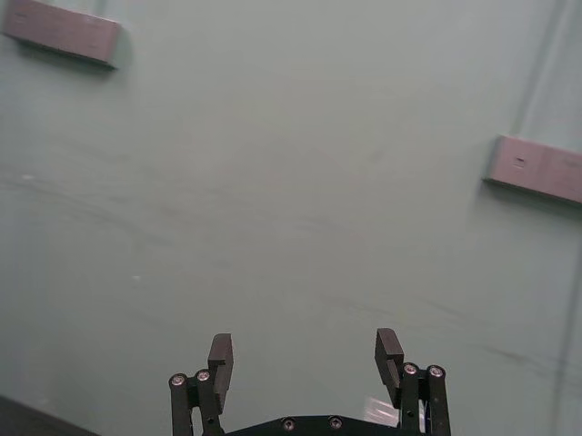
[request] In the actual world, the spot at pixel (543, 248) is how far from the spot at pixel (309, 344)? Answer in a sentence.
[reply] The distance is about 19 inches.
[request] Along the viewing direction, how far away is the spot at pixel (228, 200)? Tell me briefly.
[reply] Maybe 30 inches.
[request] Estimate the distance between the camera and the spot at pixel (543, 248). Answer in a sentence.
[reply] The spot at pixel (543, 248) sits about 27 inches away.
